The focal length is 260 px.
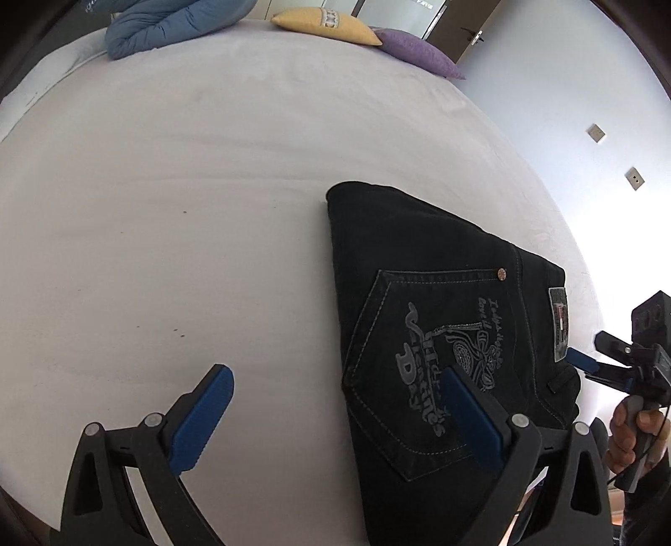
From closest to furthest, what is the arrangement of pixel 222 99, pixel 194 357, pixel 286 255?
1. pixel 194 357
2. pixel 286 255
3. pixel 222 99

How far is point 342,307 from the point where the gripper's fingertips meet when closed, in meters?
0.038

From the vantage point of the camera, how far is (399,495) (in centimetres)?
11.1

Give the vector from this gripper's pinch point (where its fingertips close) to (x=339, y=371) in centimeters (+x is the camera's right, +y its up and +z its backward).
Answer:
(0.2, -1.7, -2.6)

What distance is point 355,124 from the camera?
0.288 metres

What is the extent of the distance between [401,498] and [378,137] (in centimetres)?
36.3

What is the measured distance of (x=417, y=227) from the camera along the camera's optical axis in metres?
0.189

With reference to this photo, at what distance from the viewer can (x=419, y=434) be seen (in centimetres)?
12.8

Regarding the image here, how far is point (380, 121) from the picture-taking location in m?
0.314

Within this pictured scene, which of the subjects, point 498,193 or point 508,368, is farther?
point 498,193

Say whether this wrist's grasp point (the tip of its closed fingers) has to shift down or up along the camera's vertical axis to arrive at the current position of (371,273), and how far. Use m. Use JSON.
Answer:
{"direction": "up", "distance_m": 0.044}

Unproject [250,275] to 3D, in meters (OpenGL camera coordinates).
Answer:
(-0.056, 0.009, -0.163)

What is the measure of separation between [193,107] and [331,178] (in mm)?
211

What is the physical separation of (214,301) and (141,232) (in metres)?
0.084

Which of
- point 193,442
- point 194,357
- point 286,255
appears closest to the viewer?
point 193,442

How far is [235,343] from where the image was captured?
0.464ft

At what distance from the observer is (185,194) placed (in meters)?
0.173

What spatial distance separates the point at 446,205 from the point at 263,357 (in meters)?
0.251

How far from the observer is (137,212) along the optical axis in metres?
0.152

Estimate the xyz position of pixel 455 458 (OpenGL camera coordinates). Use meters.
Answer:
(0.075, -0.107, -0.124)

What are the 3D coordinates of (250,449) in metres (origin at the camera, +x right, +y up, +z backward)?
(-0.047, -0.089, -0.117)

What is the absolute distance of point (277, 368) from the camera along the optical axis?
0.143m

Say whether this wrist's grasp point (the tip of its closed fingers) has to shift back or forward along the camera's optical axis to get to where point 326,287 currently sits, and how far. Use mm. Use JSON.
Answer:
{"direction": "forward", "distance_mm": 47}

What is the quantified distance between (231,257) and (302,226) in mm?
61

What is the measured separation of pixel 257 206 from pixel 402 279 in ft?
0.403

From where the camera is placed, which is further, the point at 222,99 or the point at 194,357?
the point at 222,99
